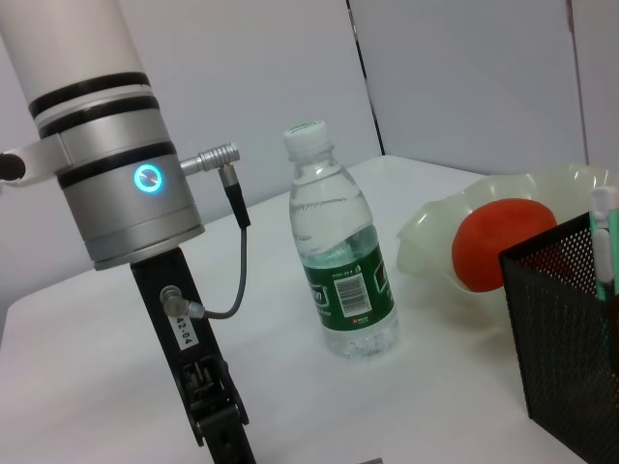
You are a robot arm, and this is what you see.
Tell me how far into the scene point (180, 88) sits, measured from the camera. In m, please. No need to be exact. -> Estimated at 0.83 meters.
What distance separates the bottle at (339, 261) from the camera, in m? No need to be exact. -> I'd estimate 0.41 meters.
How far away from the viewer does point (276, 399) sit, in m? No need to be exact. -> Maybe 0.43 meters.
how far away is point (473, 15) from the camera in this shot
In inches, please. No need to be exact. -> Estimated at 26 inches.
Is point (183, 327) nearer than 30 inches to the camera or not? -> yep
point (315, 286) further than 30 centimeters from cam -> yep
